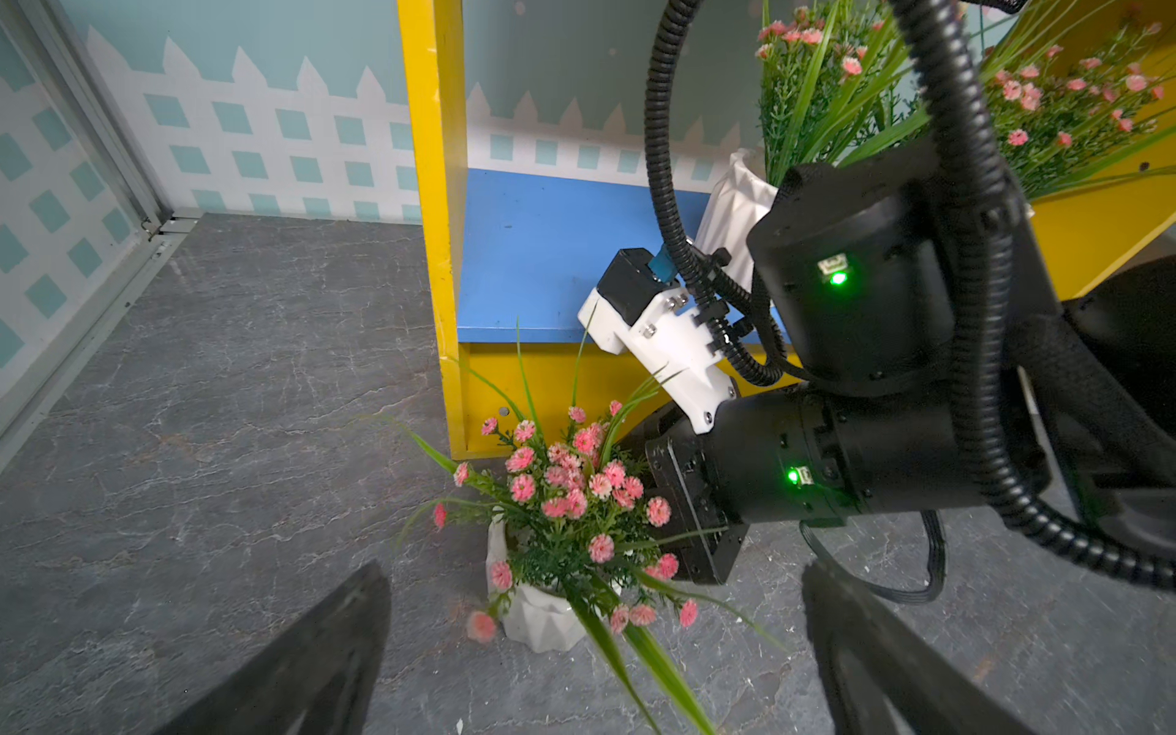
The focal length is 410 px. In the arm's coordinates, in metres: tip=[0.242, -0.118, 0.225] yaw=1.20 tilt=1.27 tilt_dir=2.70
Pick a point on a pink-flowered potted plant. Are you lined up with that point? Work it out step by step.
Pink-flowered potted plant: pixel (573, 516)
Spot straight below the gripper: (526, 717)
Error right in the image ≈ 0.003 m
Error up in the image ≈ 0.044 m
Image right, in the arm's axes = (cos(yaw), sin(yaw)) = (cos(1.20), sin(1.20)) = (0.362, 0.932)
Image up, in the arm's axes = (-sin(yaw), cos(yaw)) = (-0.932, 0.362)
Move = error right × image right + error up × image up = 0.003 × (0.362, 0.932) + 0.044 × (-0.932, 0.362) = (-0.040, 0.019) m
New position = tip + move = (0.242, -0.118) + (-0.040, 0.019) = (0.202, -0.099) m
Length of the move = √((-0.040)² + 0.019²) = 0.044 m
Lined up (within 0.02 m)? 0.044 ≥ 0.02, so no
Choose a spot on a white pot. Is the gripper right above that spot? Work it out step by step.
White pot: pixel (541, 621)
Spot straight below the gripper: (526, 717)
Error right in the image ≈ 0.002 m
Error up in the image ≈ 0.037 m
Image right, in the arm's axes = (cos(yaw), sin(yaw)) = (cos(1.20), sin(1.20)) = (0.362, 0.932)
Image up, in the arm's axes = (-sin(yaw), cos(yaw)) = (-0.932, 0.362)
Move = error right × image right + error up × image up = 0.002 × (0.362, 0.932) + 0.037 × (-0.932, 0.362) = (-0.034, 0.015) m
New position = tip + move = (0.242, -0.118) + (-0.034, 0.015) = (0.208, -0.103) m
Length of the move = √((-0.034)² + 0.015²) = 0.037 m
Lined up (within 0.02 m)? 0.037 ≥ 0.02, so no
